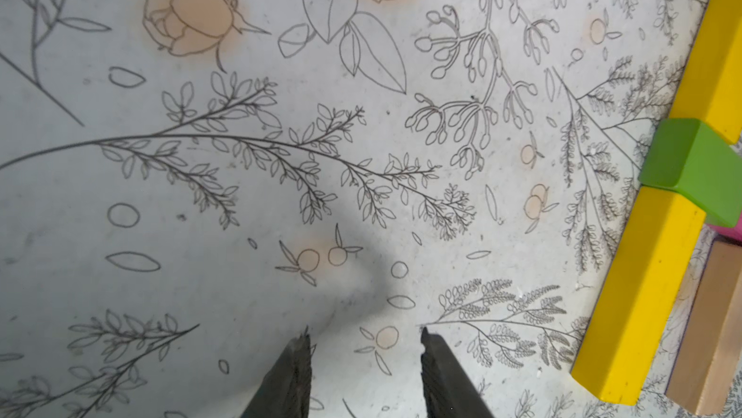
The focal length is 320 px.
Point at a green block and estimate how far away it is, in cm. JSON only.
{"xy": [692, 165], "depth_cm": 13.6}
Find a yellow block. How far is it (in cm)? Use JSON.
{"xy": [660, 236], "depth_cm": 13.7}
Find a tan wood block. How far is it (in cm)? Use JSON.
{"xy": [698, 388], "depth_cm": 17.5}
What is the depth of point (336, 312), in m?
0.101
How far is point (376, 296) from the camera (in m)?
0.105
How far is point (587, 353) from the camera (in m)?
0.144
